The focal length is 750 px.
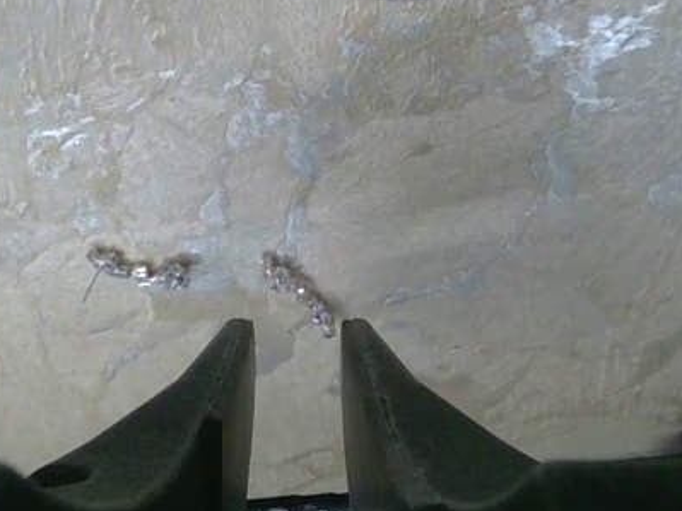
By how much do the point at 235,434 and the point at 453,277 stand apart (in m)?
0.090

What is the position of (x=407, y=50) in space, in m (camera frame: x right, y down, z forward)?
(0.013, -0.042, 0.152)

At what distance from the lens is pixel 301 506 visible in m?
0.231

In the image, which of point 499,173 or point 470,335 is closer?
point 499,173

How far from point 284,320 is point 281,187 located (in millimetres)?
39

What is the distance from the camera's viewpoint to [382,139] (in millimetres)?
163

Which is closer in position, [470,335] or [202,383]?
[202,383]

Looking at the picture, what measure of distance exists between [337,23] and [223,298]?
7.6 cm

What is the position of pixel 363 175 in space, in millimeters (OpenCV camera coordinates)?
(5, -18, 168)

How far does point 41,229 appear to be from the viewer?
18.0cm

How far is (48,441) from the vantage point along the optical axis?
0.223 m

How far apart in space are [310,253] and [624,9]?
0.085 m

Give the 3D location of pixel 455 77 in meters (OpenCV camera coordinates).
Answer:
(0.023, -0.037, 0.154)

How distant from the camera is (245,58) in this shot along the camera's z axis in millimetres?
154

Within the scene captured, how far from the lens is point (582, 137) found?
0.160 meters

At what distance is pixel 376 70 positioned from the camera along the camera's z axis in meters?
0.154

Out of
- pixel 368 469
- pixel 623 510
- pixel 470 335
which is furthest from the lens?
pixel 470 335

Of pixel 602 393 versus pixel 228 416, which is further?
pixel 602 393

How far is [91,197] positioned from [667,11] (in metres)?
0.130

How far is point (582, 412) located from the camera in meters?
0.204

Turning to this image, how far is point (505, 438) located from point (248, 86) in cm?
12.1

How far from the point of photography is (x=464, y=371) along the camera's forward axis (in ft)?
0.649

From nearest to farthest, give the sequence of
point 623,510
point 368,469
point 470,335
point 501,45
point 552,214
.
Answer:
point 623,510 < point 368,469 < point 501,45 < point 552,214 < point 470,335
